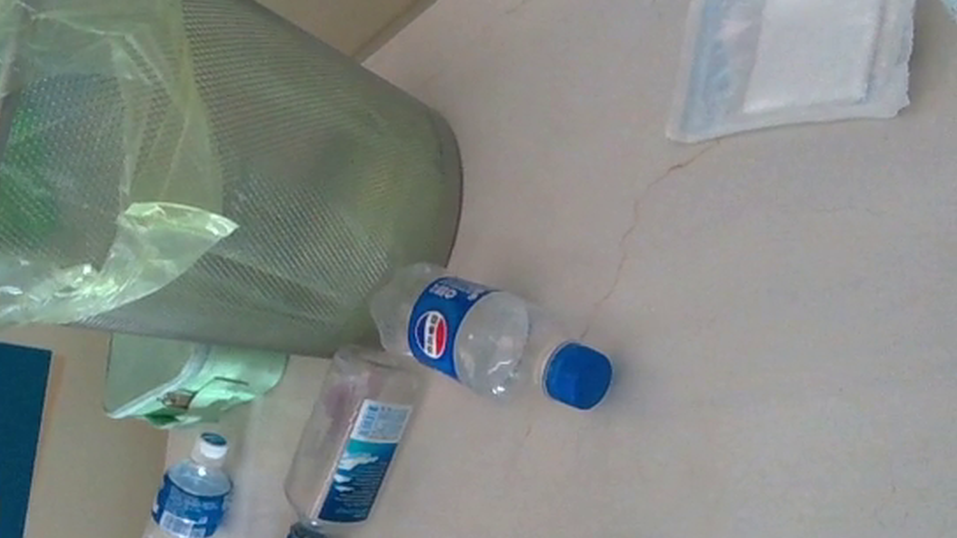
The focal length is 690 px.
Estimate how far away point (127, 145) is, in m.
0.314
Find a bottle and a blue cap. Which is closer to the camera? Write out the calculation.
Bottle: at (475, 333), depth: about 36.1 cm
Blue cap: at (577, 373), depth: about 32.7 cm
Depths: 32.7 < 36.1
Closer: blue cap
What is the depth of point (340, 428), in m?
0.447
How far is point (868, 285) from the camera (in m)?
0.270
